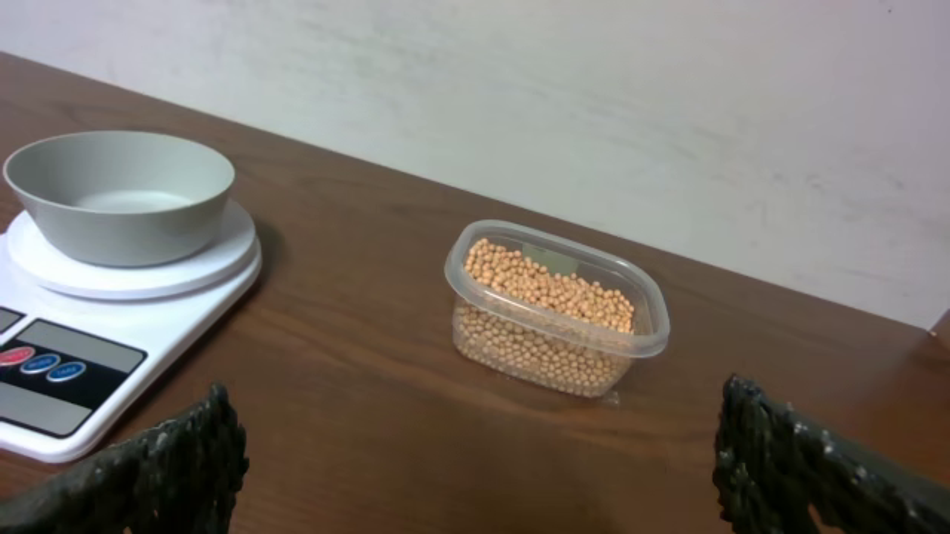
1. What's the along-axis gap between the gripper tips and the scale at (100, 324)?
0.165 metres
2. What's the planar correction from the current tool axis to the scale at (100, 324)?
0.217 metres to the left, 0.076 metres down
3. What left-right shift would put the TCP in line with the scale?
0.217 metres to the left
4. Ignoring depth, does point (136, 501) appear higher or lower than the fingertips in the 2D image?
lower
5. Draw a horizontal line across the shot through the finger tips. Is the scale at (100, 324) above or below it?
above
